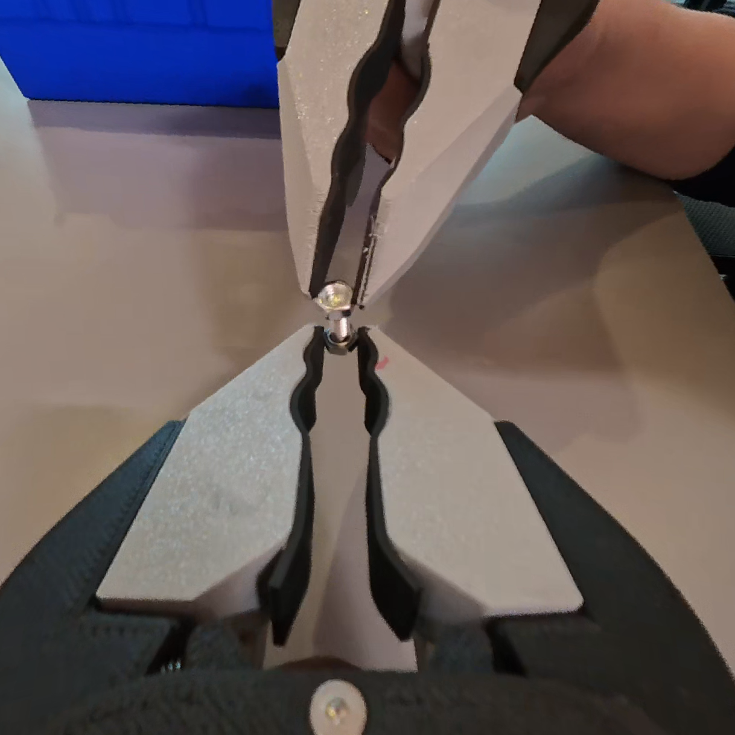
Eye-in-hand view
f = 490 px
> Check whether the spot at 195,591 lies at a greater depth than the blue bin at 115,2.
Nope
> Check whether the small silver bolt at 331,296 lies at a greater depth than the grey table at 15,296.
Nope
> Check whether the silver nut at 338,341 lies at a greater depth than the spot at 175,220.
Nope
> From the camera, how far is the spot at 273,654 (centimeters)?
The camera is 15.3 cm from the spot at 273,654.
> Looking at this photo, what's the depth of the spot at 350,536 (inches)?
It's 7.0 in away.
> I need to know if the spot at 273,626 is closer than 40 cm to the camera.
Yep
